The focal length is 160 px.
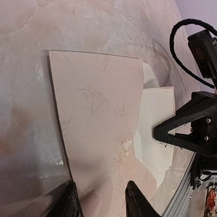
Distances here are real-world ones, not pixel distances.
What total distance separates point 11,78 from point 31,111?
0.02 metres

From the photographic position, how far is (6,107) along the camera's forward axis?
0.229 ft

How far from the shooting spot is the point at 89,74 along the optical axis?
113 mm

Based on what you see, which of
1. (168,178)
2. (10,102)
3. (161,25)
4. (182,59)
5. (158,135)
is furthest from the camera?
(182,59)

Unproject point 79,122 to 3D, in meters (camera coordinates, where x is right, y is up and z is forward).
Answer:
(-0.019, -0.009, 0.103)

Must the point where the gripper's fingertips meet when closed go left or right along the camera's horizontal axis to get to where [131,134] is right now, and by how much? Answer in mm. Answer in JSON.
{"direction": "right", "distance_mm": 25}

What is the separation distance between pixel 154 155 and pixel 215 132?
0.250 ft

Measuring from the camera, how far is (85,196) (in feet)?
0.33

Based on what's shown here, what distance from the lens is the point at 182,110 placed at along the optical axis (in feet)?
0.55

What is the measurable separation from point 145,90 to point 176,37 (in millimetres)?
234

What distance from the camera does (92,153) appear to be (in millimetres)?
109

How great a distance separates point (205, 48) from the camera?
0.14 meters

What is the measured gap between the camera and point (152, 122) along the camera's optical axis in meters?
0.17

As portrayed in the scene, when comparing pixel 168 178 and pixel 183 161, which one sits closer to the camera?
pixel 168 178

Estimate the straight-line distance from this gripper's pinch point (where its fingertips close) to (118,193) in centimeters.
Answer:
4.0

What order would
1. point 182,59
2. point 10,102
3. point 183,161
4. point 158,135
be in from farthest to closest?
point 182,59, point 183,161, point 158,135, point 10,102

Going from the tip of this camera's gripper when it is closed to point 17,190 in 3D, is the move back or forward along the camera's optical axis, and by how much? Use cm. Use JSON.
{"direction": "back", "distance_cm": 2.6}

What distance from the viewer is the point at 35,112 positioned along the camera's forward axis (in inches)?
3.23

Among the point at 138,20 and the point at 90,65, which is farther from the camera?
the point at 138,20

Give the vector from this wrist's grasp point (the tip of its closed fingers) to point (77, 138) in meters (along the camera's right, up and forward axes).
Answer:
(-0.016, 0.032, 0.006)

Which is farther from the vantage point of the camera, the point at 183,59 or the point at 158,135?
the point at 183,59

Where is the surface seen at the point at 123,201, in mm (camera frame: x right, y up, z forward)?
(15, -85, 130)

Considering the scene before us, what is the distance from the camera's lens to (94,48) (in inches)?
4.75

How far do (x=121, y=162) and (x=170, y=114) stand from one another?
78 millimetres

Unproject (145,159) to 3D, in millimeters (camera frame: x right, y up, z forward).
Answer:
(40, -55, 163)

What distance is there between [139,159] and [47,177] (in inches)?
3.84
